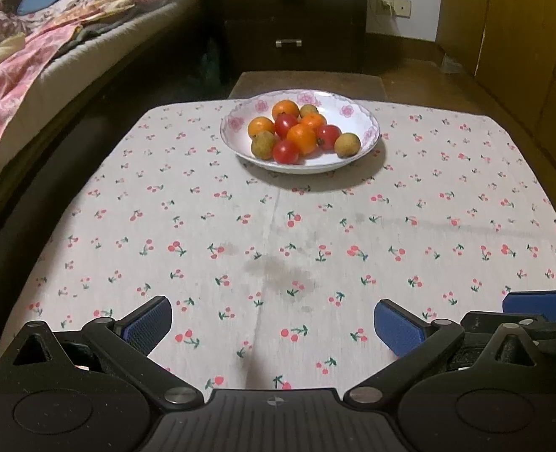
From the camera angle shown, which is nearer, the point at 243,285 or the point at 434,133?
the point at 243,285

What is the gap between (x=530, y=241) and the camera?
0.257 meters

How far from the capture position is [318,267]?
0.846 feet

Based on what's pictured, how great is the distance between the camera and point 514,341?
0.233 feet

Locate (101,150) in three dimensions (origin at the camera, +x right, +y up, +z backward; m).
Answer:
(-0.268, 0.116, -0.417)

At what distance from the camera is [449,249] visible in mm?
261

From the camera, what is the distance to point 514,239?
0.856 ft

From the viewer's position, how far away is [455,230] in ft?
0.902

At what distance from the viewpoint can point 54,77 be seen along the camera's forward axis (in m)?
0.293

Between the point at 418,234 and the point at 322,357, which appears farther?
the point at 418,234

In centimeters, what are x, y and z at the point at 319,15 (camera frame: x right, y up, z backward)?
(14.4, 72.6, -90.7)

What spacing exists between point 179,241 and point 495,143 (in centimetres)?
44.0

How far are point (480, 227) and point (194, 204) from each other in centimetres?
29.6

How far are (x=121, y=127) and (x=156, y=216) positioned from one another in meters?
0.279

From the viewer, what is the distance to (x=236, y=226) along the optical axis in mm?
291

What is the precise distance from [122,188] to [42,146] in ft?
0.429

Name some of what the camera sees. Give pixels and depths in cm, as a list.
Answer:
- cherry-print cloth-covered counter (317, 220): 29.2 cm
